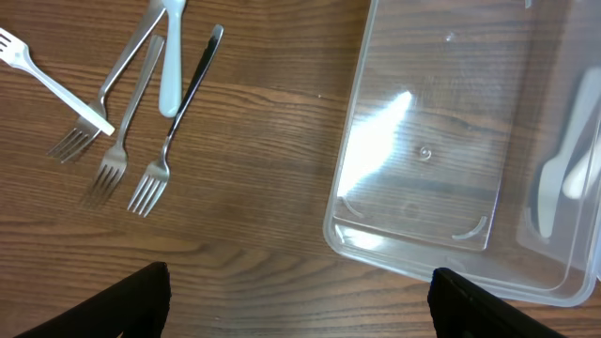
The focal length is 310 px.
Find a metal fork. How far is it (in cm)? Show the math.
Pixel: (114, 164)
Edge pixels: (95, 206), (164, 43)
Apparent size = sqrt((164 - 95)^2 + (206 - 43)^2) = 177 px
Actual size: about 17.7 cm
Depth = focal length * actual size / apparent size = 310 * 17.7 / 177 = 31.0 cm
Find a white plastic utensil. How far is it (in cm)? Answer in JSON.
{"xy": [170, 95], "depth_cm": 30.0}
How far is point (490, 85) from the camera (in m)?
0.304
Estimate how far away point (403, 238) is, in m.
0.299
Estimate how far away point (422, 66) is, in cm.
30.5
